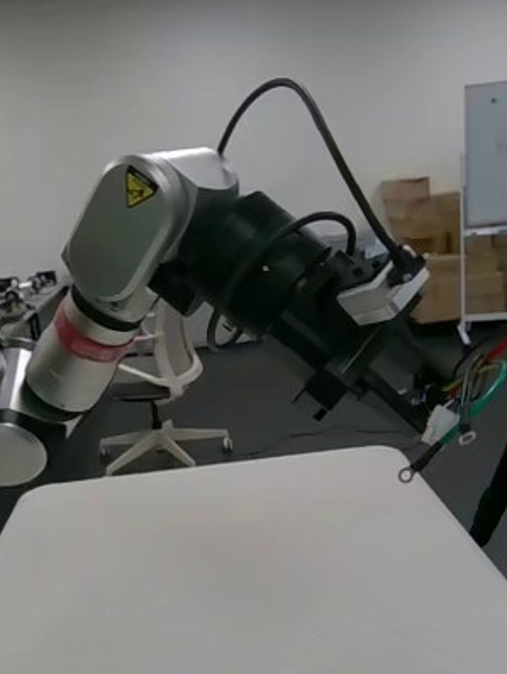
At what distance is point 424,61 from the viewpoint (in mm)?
5029

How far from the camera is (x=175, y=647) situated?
751mm

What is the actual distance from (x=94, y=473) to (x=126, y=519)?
2173 millimetres

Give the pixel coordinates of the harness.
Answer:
(480,390)

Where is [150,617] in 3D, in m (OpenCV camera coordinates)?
(-0.131, 0.358, 0.813)

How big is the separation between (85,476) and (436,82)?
3796 mm

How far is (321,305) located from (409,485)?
0.768 meters

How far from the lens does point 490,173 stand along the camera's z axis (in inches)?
172.84

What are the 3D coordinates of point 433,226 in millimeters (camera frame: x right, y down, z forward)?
(1268, -778, 4914)

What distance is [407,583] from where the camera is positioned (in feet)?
2.773

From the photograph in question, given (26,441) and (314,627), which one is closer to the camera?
(26,441)

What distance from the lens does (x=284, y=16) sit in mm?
4916

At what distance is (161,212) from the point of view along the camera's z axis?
0.452 m

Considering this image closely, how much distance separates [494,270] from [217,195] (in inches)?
180.84

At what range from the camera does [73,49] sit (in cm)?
482.9

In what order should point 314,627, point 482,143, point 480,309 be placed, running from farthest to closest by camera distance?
point 480,309
point 482,143
point 314,627

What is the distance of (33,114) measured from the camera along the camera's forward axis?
4.857m

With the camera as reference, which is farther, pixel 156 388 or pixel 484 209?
pixel 484 209
